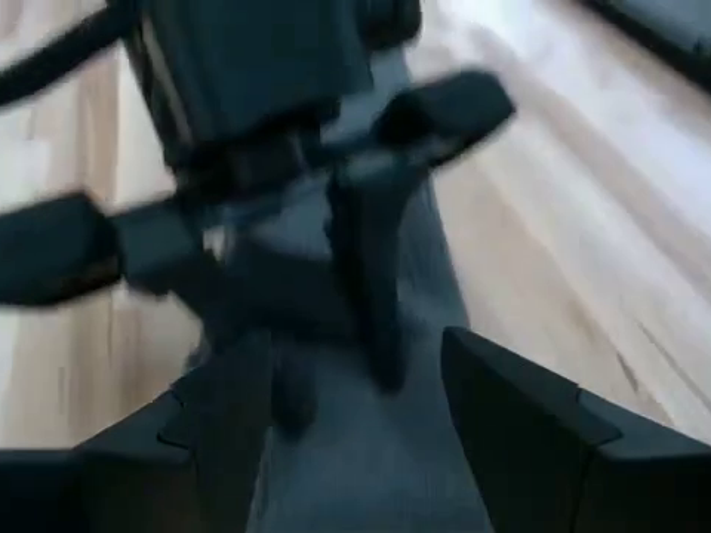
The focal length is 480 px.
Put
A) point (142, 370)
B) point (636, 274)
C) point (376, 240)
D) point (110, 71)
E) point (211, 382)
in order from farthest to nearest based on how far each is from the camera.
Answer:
1. point (110, 71)
2. point (636, 274)
3. point (142, 370)
4. point (376, 240)
5. point (211, 382)

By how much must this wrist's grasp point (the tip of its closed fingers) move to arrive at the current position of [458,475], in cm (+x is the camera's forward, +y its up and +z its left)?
(6.7, -5.7, -3.5)

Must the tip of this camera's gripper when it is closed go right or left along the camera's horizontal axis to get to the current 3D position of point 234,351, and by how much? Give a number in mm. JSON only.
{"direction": "left", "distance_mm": 24}

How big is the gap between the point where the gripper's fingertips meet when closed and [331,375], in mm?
82

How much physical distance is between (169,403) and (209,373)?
11 mm

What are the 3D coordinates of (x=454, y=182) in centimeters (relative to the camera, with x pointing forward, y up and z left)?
(28.2, 4.8, -5.6)

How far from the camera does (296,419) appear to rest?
7.02 inches

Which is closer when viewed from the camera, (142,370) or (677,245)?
(142,370)

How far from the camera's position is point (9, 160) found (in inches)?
10.98

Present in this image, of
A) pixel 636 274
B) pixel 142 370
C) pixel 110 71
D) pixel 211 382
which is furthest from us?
pixel 110 71

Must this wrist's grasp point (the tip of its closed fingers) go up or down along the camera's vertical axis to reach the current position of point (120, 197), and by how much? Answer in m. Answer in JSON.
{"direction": "up", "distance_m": 0.058}

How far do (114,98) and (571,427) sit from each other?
35.4cm

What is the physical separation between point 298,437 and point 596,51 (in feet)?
1.22

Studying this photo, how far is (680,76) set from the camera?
36.3 cm

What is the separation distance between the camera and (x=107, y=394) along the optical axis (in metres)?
0.19

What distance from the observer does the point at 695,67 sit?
0.37 m

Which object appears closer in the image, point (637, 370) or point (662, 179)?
point (637, 370)

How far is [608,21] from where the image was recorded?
415 millimetres

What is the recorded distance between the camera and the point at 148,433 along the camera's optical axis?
0.06 m

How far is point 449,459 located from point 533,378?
11.2cm

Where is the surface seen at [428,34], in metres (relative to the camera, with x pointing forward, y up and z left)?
(0.391, 0.186, -0.058)

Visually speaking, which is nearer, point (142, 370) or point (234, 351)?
point (234, 351)

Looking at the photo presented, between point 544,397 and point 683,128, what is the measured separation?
0.33 metres

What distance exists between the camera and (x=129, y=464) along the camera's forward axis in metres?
0.04

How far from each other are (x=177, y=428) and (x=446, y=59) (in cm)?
36.6

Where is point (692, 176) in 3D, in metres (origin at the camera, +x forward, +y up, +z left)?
(0.295, 0.053, -0.197)

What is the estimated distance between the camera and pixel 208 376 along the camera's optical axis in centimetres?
7.5
